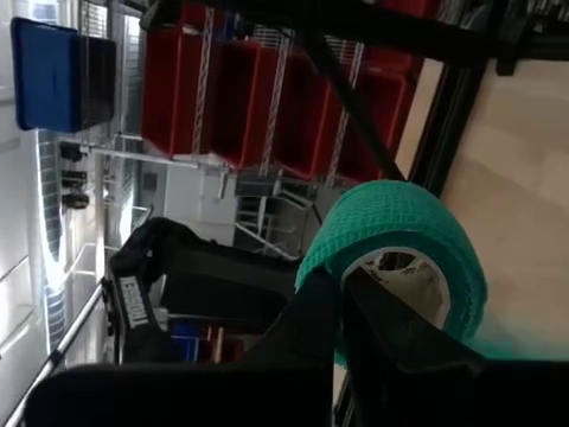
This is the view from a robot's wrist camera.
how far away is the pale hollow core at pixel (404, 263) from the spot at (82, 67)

They're about 1.94 m apart.

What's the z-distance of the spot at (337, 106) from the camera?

It's about 1.81 m away.

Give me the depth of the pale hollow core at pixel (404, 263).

The pale hollow core at pixel (404, 263) sits about 0.11 m away.

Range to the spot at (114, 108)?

The depth is 2.16 m.

